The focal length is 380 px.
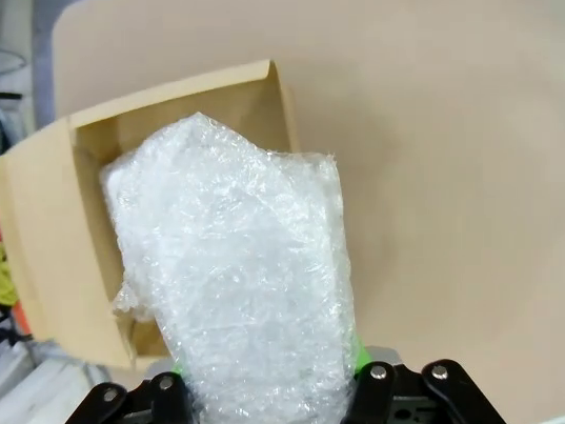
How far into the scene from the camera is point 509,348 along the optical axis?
0.377 metres

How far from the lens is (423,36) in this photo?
0.326 meters

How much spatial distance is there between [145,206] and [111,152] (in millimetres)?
291

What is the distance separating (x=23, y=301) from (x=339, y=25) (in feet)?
1.566

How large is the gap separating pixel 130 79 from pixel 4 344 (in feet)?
6.113

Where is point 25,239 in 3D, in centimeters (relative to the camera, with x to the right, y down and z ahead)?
(-29.2, 3.0, 36.7)

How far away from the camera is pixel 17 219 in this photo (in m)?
0.372

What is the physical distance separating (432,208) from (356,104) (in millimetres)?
126

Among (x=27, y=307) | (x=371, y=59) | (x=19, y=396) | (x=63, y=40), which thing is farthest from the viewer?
(x=19, y=396)

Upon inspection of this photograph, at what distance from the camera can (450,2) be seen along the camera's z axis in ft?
1.032

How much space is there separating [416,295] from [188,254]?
33.2 cm

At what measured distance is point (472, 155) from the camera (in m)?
0.343

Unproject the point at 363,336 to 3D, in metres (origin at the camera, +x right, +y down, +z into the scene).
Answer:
(0.088, 0.133, 0.392)

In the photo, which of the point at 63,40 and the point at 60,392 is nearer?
the point at 63,40

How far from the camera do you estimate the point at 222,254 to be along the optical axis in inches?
3.89

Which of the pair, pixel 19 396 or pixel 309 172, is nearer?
pixel 309 172

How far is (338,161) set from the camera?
1.179 ft

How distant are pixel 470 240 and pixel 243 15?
0.319 metres

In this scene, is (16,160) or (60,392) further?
(60,392)

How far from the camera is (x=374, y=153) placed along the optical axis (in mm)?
354

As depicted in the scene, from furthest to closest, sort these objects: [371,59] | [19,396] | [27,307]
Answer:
[19,396], [27,307], [371,59]

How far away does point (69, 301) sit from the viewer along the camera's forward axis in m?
0.342

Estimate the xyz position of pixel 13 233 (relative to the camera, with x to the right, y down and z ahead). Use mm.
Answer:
(-320, 23, 377)
